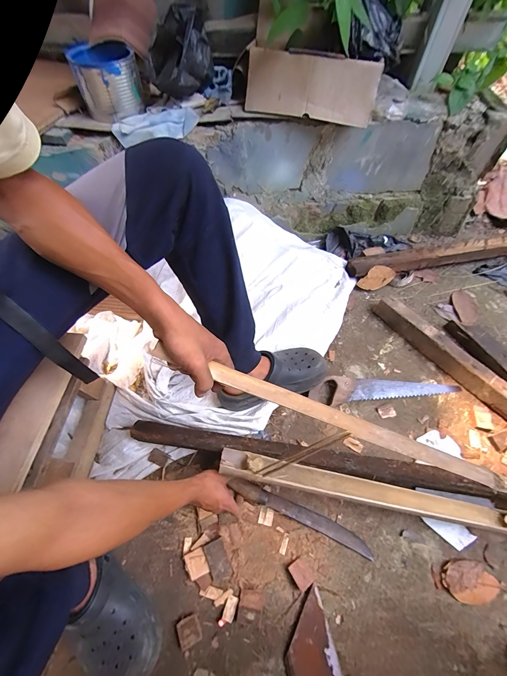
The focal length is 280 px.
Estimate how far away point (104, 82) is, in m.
0.66
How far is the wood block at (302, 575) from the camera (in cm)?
54.1
